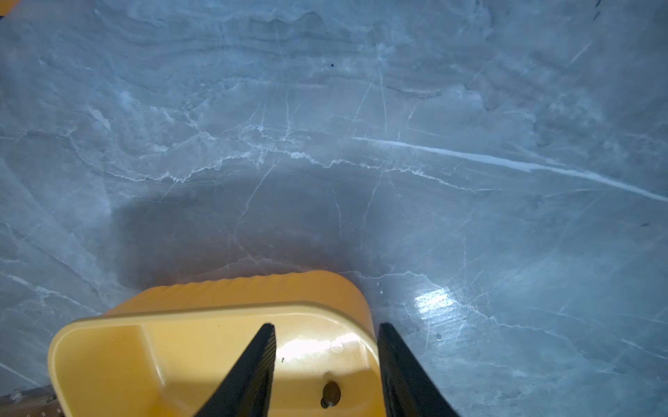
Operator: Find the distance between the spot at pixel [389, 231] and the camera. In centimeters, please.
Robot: 18.0 centimeters
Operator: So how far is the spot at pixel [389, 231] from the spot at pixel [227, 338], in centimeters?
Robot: 17.5 centimeters
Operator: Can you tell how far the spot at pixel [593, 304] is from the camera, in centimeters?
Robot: 17.0 centimeters
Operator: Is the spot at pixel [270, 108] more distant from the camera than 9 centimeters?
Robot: Yep
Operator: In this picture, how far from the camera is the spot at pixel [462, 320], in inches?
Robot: 7.3 inches
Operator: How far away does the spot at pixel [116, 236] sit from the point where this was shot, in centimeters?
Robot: 21.8 centimeters
